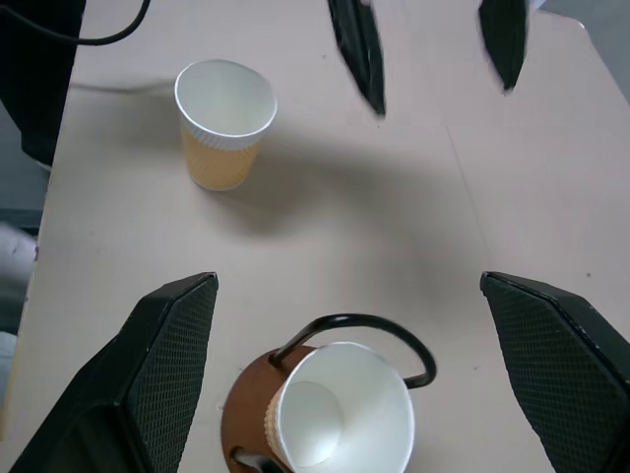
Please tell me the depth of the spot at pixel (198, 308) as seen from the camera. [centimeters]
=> 8.9 cm
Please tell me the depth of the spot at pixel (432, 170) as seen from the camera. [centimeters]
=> 41.0 cm
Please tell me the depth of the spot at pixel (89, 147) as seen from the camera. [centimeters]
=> 31.1 cm
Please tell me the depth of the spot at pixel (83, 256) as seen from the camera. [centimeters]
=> 27.6 cm
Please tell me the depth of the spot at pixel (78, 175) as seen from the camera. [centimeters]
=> 29.9 cm
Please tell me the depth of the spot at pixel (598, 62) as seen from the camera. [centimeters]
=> 66.0 cm
